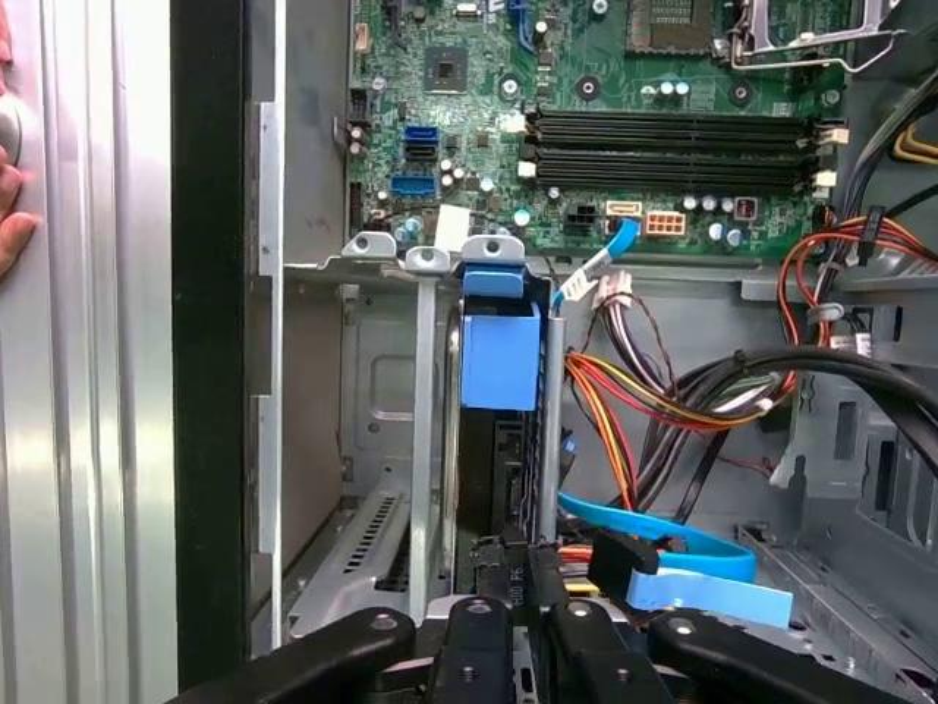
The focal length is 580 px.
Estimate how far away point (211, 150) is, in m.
0.143
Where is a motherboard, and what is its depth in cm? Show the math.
Position in the image: (551, 118)
Endpoints: (348, 123), (844, 131)
Size in the image = √((844 - 348)² + (131 - 123)²) = 496 px
True size ≈ 23.4 cm
Distance = focal length · true size / size in the image = 580 · 23.4 / 496 = 27.4 cm
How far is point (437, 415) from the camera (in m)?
0.171
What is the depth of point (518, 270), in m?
0.159
